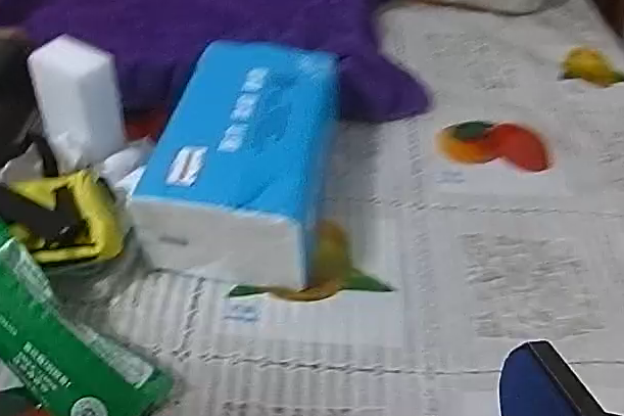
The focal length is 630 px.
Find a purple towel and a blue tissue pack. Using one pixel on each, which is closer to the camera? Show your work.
Purple towel: pixel (150, 8), depth ≈ 58.2 cm
Blue tissue pack: pixel (224, 201), depth ≈ 30.5 cm
Comparison: 30.5 < 58.2
Closer: blue tissue pack
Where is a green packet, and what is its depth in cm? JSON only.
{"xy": [99, 391], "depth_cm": 27.6}
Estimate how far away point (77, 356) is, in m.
0.28
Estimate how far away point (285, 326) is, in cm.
31.1
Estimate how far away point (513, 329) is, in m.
0.30
